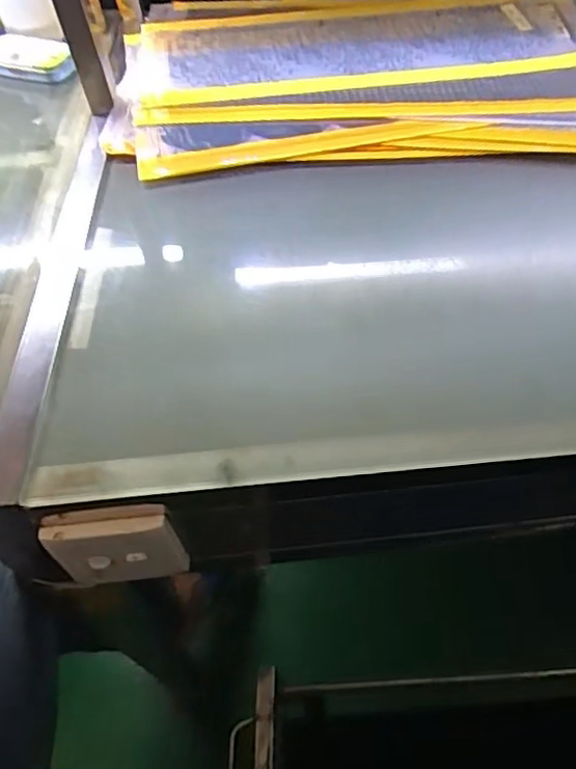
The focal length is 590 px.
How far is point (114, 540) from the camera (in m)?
0.436
